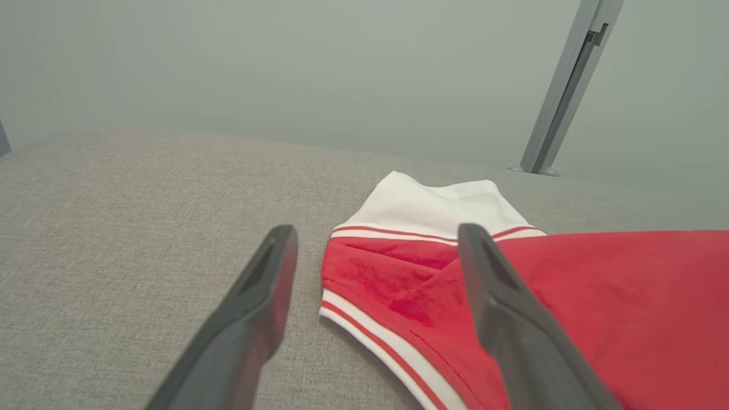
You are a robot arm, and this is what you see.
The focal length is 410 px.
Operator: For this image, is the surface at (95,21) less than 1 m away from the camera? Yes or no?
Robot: Yes.
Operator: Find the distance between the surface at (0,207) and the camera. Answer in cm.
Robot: Approximately 29.2 cm.
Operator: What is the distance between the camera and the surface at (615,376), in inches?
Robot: Approximately 7.1 in.
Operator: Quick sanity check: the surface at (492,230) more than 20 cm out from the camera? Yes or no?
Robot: Yes.
